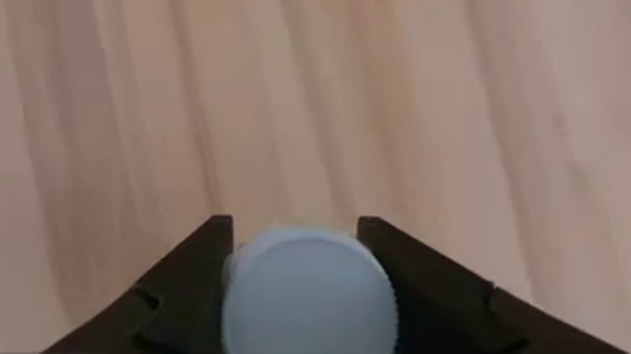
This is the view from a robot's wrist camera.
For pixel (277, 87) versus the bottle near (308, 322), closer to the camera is the bottle near (308, 322).
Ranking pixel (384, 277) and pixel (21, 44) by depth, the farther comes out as pixel (21, 44).
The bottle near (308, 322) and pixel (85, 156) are 107 mm apart.
